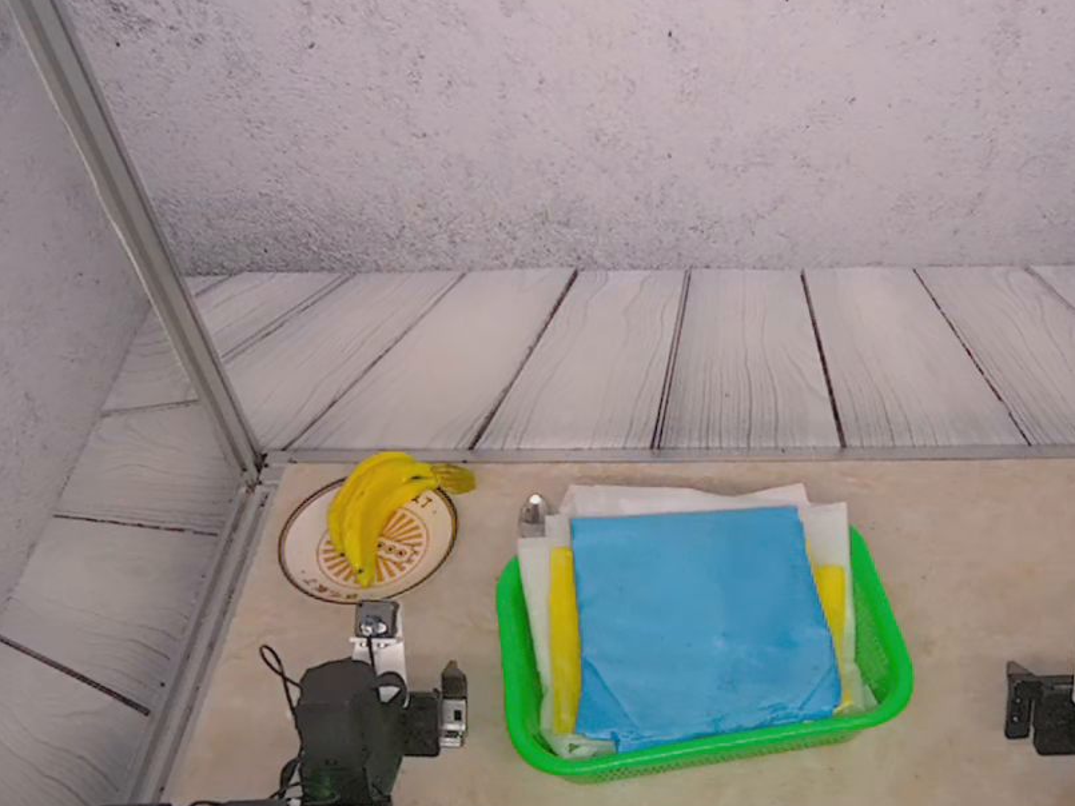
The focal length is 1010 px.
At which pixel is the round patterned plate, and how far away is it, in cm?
(417, 542), 114.6 cm
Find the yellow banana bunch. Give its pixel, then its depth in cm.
(374, 485), 112.4 cm
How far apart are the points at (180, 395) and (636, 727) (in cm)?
66.7
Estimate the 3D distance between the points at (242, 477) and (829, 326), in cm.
75.0
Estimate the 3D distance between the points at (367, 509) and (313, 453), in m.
0.217
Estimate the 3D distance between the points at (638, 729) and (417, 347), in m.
0.542
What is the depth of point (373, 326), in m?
1.137
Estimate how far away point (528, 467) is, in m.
1.242
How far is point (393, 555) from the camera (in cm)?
113.7
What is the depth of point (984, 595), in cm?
110.3
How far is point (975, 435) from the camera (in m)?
1.264
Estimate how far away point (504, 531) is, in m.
1.160
